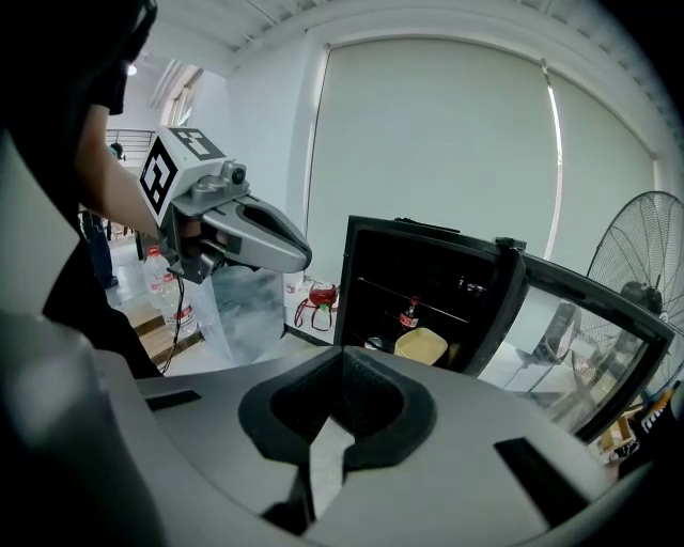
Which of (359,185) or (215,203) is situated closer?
(215,203)

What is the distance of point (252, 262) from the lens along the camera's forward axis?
148mm

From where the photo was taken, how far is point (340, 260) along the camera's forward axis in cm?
122.2

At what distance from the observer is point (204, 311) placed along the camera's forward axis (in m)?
0.871

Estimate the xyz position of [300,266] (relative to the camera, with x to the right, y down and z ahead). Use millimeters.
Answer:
(-42, -4, 158)

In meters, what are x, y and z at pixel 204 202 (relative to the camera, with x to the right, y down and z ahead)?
(-0.130, -0.064, 0.118)

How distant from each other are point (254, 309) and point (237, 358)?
366mm

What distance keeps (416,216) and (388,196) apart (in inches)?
8.55

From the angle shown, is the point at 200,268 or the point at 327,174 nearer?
the point at 200,268

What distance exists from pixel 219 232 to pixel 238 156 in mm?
1549

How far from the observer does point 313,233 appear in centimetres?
125.8

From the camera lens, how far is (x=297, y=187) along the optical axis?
1.084 meters

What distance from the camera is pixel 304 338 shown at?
1.331 metres

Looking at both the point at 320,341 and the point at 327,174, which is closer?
the point at 327,174

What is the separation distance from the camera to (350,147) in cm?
95.6

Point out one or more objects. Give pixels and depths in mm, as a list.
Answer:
- small red-labelled bottle (408, 315): 502 mm

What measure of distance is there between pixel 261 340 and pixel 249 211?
1215mm

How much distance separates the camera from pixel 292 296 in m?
1.264
